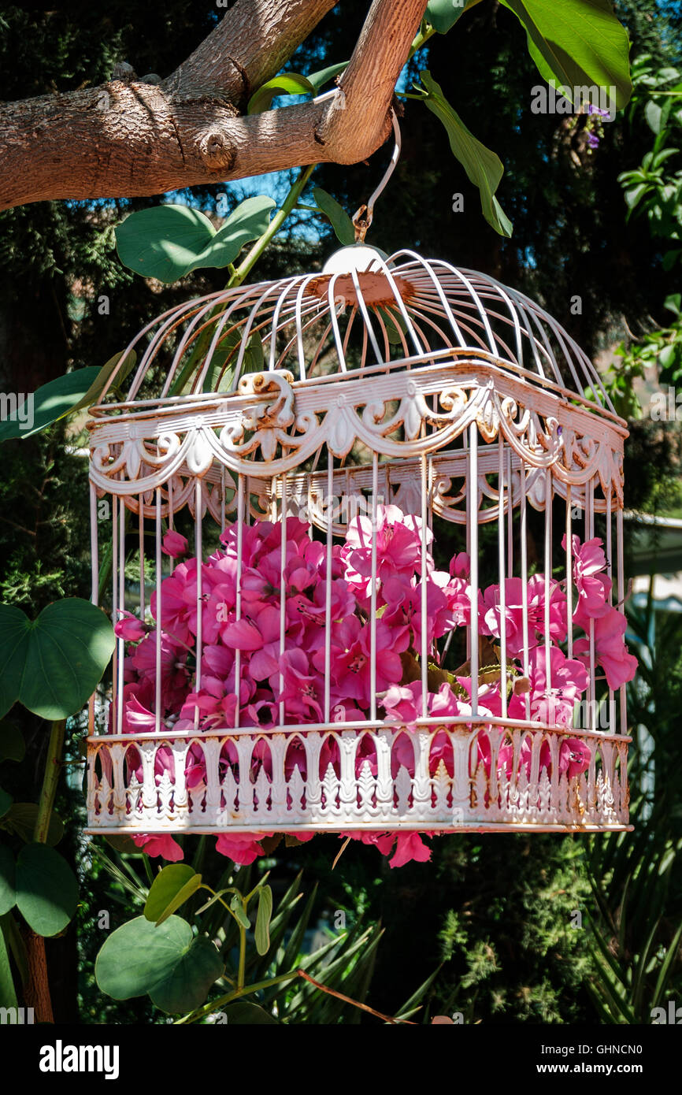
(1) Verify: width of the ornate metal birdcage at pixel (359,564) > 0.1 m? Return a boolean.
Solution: true
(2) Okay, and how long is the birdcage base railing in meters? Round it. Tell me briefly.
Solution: Best guess, 0.26 m.
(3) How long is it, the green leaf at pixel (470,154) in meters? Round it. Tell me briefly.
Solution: I make the green leaf at pixel (470,154) about 0.11 m.
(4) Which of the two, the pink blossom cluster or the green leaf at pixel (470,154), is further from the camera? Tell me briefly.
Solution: The green leaf, I'd say.
